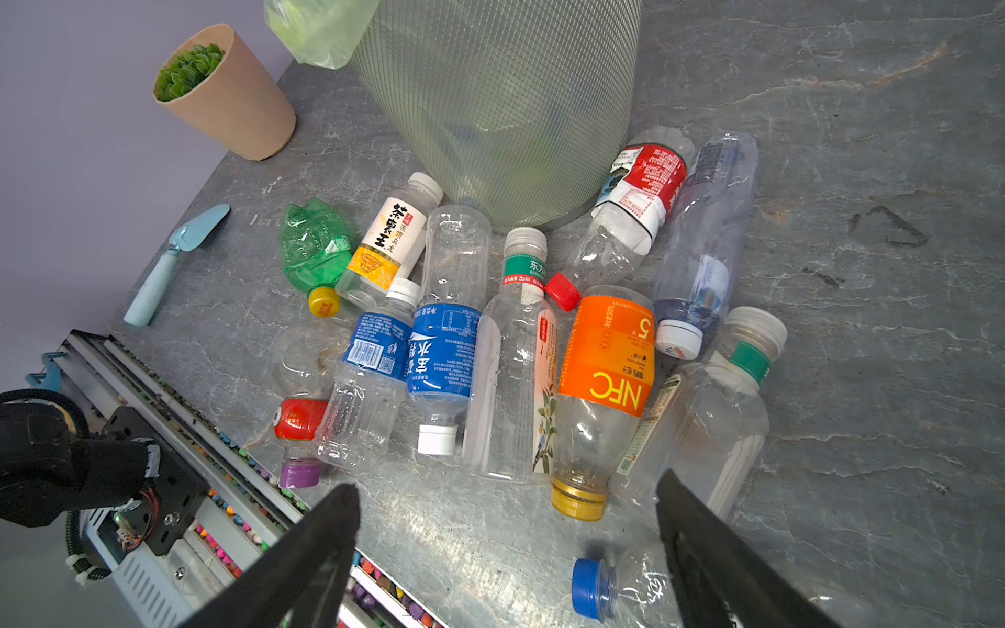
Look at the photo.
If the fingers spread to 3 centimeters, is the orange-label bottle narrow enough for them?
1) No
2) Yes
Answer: 1
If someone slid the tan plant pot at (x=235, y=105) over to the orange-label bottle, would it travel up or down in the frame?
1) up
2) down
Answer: 2
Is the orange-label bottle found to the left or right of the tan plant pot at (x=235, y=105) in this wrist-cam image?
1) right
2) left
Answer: 1
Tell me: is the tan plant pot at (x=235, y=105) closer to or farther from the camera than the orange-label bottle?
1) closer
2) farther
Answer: 2
